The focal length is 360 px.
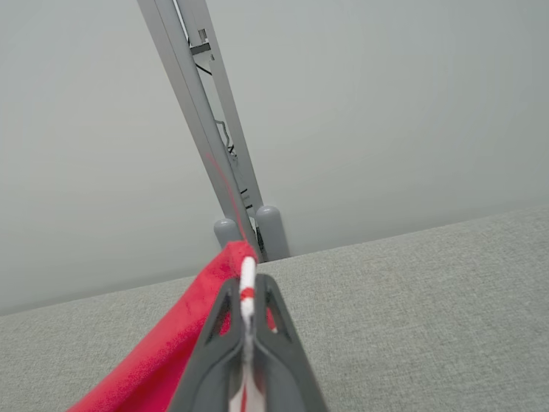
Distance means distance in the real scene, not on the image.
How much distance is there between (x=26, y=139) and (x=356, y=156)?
394 millimetres

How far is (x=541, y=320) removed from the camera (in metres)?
0.206

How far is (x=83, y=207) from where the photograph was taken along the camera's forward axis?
1.536ft

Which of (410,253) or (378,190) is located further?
(378,190)

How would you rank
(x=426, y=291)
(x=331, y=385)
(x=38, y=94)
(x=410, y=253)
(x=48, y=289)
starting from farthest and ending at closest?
1. (x=48, y=289)
2. (x=38, y=94)
3. (x=410, y=253)
4. (x=426, y=291)
5. (x=331, y=385)

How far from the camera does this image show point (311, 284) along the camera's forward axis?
26.9 centimetres

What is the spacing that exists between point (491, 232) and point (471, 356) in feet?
0.372

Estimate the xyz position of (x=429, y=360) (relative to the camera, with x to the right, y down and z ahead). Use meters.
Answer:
(0.086, 0.086, 0.198)

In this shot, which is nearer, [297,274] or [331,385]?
[331,385]

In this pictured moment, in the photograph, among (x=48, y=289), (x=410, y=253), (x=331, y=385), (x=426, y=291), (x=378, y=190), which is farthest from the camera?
(x=48, y=289)

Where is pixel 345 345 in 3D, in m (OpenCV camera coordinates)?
(0.044, 0.085, 0.217)

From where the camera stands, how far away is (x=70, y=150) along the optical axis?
16.86 inches

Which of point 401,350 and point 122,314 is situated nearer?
point 401,350

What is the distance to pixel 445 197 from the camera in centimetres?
49.2

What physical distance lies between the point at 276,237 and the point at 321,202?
7.7 centimetres

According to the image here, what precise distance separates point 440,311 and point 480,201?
0.328m

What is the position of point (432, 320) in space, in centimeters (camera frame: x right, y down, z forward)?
(9.5, 7.0, 22.0)

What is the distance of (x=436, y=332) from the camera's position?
21.3 centimetres

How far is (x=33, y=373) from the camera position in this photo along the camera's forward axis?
0.250m

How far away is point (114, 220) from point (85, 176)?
2.77 inches

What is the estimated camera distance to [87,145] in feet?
1.404

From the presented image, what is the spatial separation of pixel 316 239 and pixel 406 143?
16.3cm

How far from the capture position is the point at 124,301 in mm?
304
